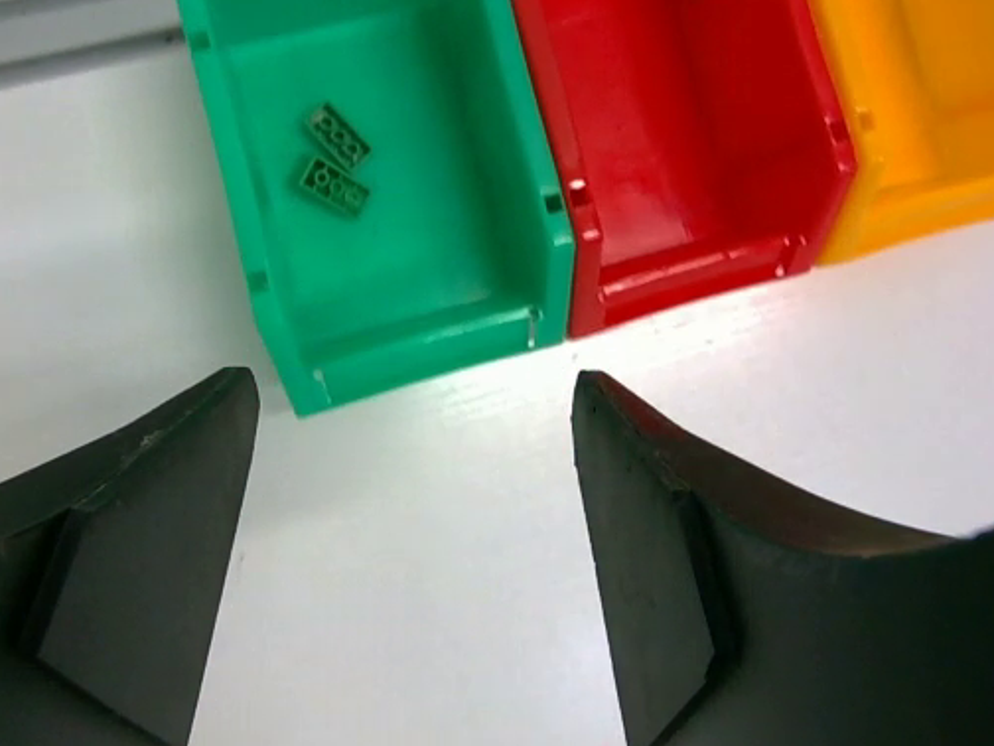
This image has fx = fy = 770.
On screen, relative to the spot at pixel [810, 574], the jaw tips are higher.
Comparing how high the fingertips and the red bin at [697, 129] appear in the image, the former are lower.
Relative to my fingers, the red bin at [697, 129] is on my right.
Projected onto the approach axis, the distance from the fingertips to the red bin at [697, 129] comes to 22.1 cm.
